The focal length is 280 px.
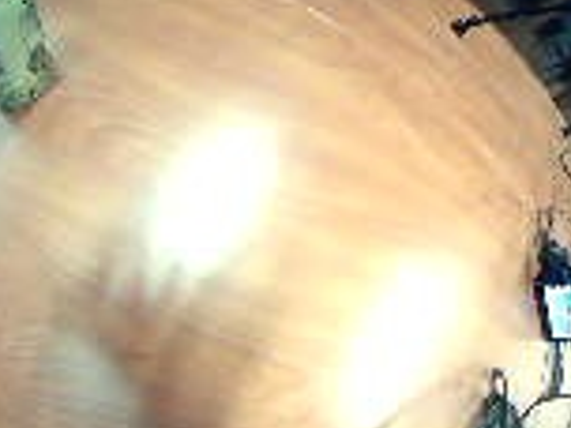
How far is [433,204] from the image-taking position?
33.3cm

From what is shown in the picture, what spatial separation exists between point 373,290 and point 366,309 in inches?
0.84

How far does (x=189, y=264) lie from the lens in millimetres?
222

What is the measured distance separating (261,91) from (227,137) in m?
0.069

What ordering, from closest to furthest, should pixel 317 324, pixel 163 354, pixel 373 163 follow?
pixel 163 354, pixel 317 324, pixel 373 163

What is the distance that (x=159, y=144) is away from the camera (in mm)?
251

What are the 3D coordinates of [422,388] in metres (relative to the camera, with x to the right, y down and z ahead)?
(0.147, 0.188, 0.245)

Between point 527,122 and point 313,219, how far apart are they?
0.683m

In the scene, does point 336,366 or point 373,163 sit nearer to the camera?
point 336,366

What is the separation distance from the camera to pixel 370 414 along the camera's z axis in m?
0.218

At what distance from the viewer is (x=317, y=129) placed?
0.307 metres

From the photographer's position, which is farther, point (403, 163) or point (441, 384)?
point (403, 163)

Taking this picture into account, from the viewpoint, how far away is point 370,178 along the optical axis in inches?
12.19

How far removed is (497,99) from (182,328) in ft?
2.324

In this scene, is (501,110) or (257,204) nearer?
(257,204)

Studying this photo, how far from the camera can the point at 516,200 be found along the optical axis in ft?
1.380

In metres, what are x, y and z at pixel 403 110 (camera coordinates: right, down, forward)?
(0.153, -0.149, 0.368)

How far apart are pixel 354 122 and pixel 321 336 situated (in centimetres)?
24.3

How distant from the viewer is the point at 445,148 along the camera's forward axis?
378mm

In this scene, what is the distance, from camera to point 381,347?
247 mm

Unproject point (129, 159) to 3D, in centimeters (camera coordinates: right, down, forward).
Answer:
(-13.4, -5.2, 23.8)

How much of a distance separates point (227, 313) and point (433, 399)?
252 millimetres

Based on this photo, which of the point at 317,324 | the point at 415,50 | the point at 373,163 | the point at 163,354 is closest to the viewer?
the point at 163,354
